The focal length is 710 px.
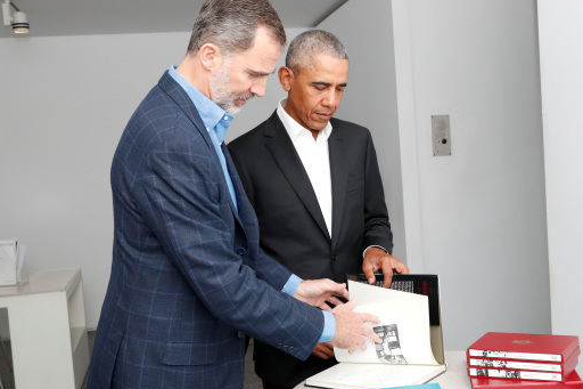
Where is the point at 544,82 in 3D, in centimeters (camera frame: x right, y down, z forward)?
(102, -45, 283)

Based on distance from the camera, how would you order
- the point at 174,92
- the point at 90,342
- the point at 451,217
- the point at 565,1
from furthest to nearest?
the point at 90,342 → the point at 451,217 → the point at 565,1 → the point at 174,92

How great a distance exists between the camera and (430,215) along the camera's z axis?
432 cm

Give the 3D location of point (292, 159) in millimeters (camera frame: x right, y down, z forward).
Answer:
(2, -116, 2339)

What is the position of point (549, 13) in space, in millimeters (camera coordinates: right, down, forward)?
(1019, -715, 2784)

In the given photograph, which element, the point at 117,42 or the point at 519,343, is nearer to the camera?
the point at 519,343

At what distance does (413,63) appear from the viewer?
13.9 ft

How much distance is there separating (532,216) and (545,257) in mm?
265

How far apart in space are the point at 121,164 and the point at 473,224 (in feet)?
10.3

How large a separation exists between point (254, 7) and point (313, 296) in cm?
83

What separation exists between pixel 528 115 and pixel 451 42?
2.13ft

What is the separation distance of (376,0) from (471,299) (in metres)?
1.95

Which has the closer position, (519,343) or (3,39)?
(519,343)

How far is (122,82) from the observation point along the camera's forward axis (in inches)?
257

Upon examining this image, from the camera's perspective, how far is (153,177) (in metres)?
1.52

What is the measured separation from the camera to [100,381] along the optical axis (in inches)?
67.9

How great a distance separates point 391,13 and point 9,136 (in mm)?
3854

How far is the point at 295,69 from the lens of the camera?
2364mm

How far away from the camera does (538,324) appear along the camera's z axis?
439cm

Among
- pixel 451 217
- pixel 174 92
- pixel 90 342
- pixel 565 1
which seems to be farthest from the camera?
pixel 90 342

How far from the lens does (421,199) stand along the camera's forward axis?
431cm

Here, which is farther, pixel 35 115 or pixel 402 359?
pixel 35 115

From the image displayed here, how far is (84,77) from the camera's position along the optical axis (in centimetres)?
648
